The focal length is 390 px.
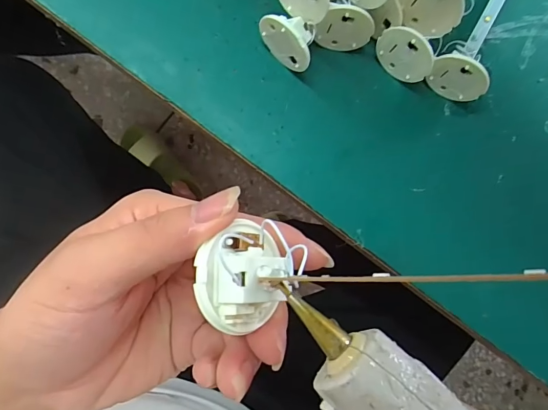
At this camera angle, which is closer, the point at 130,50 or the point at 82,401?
the point at 82,401

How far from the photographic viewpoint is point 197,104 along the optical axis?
25.5 cm

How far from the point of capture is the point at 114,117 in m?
0.985

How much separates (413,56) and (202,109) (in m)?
0.138

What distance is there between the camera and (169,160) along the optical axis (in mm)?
978

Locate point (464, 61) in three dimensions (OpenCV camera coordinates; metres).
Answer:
(0.117, -0.088, 0.243)

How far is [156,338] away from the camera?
6.72 inches

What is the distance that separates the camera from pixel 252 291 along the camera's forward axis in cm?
12.3

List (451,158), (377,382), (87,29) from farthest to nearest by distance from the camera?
(451,158) → (87,29) → (377,382)

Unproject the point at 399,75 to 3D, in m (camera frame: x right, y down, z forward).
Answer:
(0.085, -0.088, 0.267)

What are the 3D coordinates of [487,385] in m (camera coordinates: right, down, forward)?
(0.562, 0.477, 1.040)

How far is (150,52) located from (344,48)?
12.8 cm

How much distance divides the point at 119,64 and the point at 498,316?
0.777 m

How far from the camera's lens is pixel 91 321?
0.132 m

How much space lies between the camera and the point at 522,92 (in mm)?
286

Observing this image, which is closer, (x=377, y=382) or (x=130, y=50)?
(x=377, y=382)

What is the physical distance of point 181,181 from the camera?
3.151 ft

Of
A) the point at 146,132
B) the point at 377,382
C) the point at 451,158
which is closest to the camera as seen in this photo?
the point at 377,382

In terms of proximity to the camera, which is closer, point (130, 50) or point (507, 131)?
point (130, 50)

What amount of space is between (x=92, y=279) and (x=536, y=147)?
0.296 meters

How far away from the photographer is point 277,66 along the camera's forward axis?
26.3 centimetres

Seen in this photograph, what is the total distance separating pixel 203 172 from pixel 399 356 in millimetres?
906
